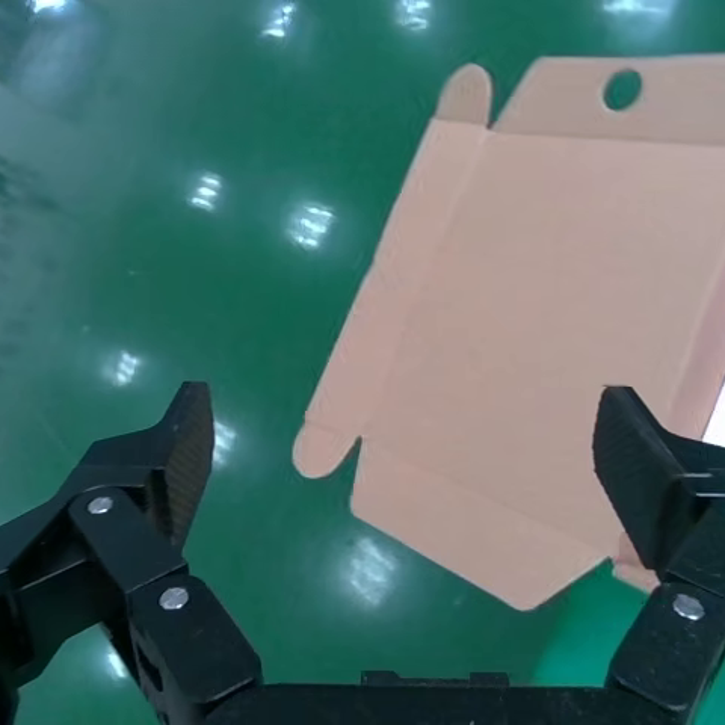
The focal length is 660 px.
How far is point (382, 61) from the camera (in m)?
0.602
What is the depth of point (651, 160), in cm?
39.4
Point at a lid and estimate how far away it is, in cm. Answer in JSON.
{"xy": [573, 301], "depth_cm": 39.7}
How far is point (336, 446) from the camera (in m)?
0.475
